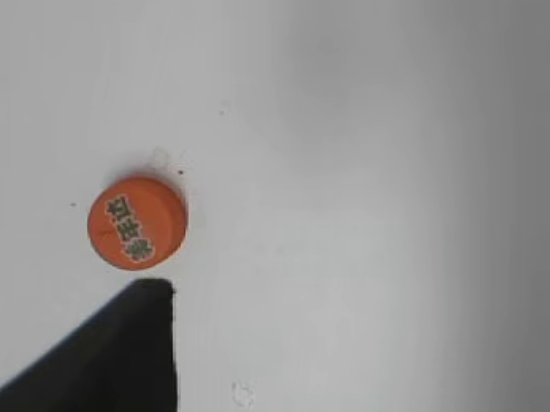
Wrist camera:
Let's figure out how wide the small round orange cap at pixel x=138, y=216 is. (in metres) 0.031 metres wide.
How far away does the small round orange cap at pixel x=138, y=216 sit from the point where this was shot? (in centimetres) Roughly 24.7 centimetres.
